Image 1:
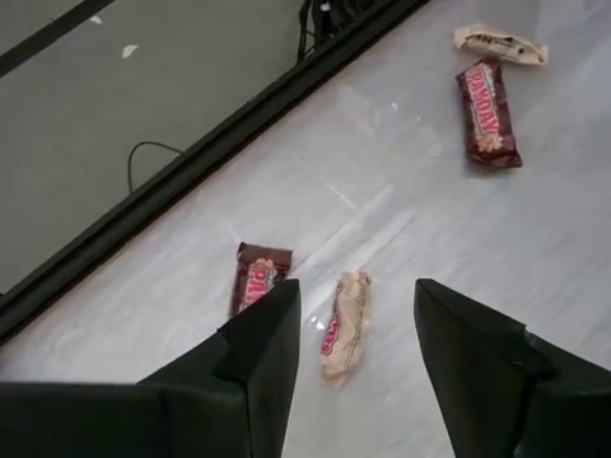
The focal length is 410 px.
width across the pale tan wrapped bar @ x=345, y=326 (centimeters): 2.4
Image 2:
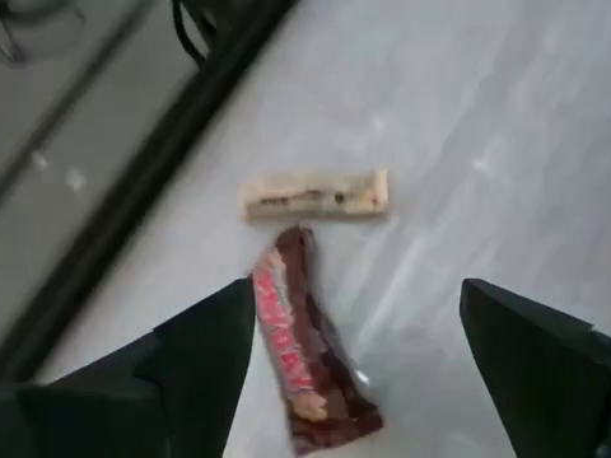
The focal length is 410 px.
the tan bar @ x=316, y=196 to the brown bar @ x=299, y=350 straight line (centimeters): 7.4
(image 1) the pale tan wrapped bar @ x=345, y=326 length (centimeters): 8.0
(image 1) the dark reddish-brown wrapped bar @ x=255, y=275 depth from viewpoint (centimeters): 28.9
